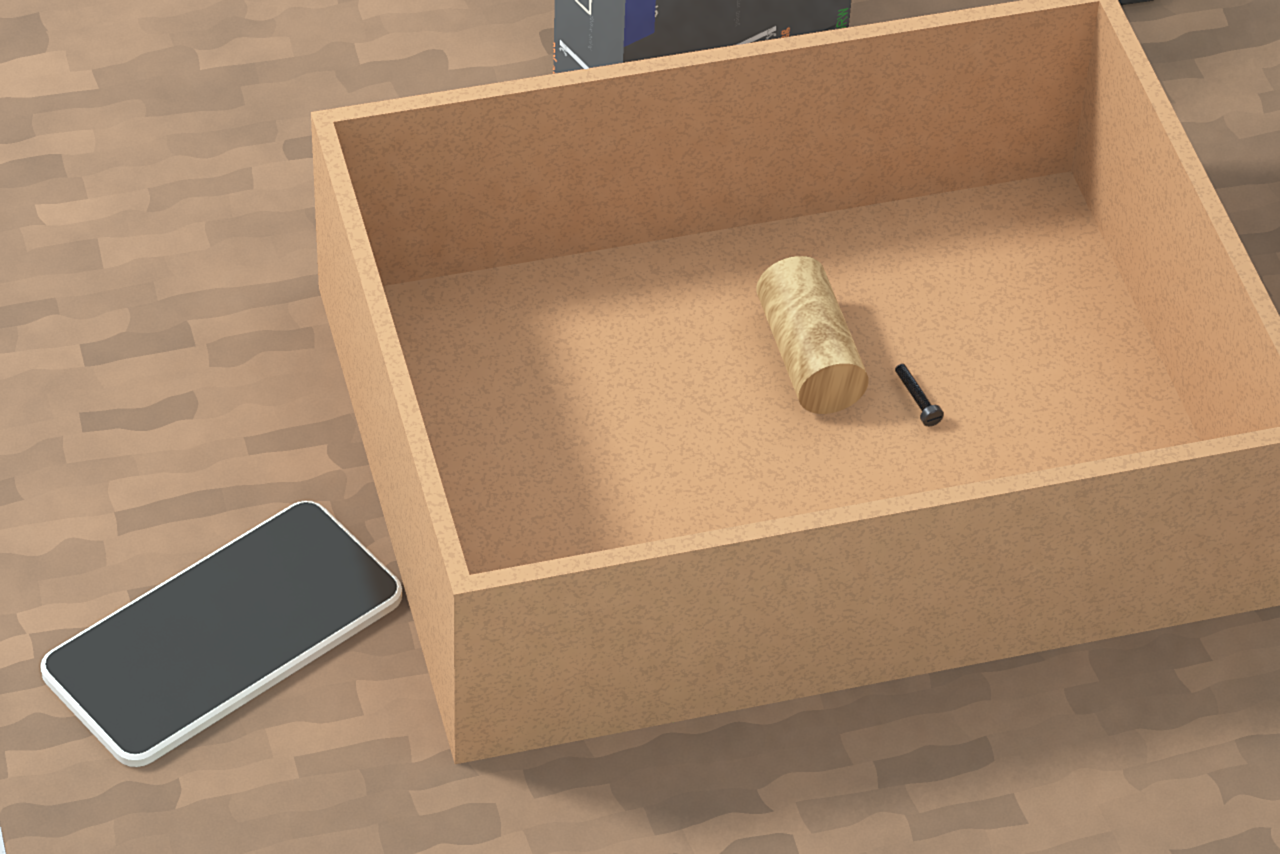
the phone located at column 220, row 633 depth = 1.70 m
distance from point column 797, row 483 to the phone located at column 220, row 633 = 0.28 m
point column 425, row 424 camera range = 1.80 m
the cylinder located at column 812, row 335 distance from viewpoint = 1.80 m
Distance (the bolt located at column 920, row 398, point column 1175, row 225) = 0.15 m
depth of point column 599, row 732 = 1.68 m
